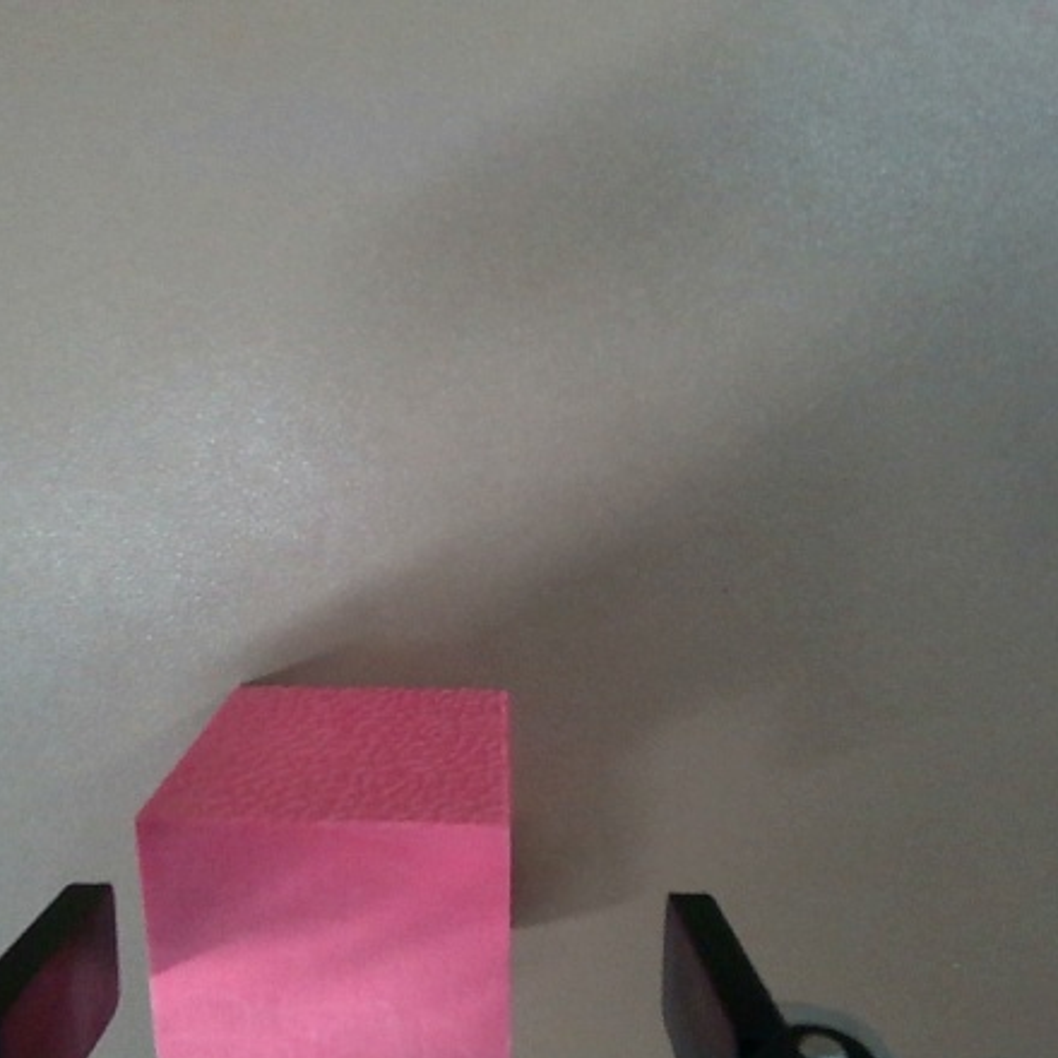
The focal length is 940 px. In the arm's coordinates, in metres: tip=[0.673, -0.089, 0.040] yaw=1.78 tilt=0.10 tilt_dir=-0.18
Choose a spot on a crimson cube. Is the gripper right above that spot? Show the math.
Crimson cube: at (335, 938)
Going straight down, the gripper lands at: (391, 939)
Offset right in the image ~ -0.008 m
Offset up in the image ~ 0.008 m
Image right, in the arm's axes = (cos(yaw), sin(yaw)) = (cos(1.78), sin(1.78)) = (-0.208, 0.978)
Image up, in the arm's axes = (-sin(yaw), cos(yaw)) = (-0.978, -0.208)
Move = offset right * image right + offset up * image up = -0.008 * (-0.208, 0.978) + 0.008 * (-0.978, -0.208) = (-0.006, -0.009) m
New position = tip + move = (0.673, -0.089) + (-0.006, -0.009) = (0.667, -0.098) m
Length of the move = sqrt((-0.006)**2 + (-0.009)**2) = 0.011 m
Lined up (within 0.02 m)? 0.011 < 0.02, so yes
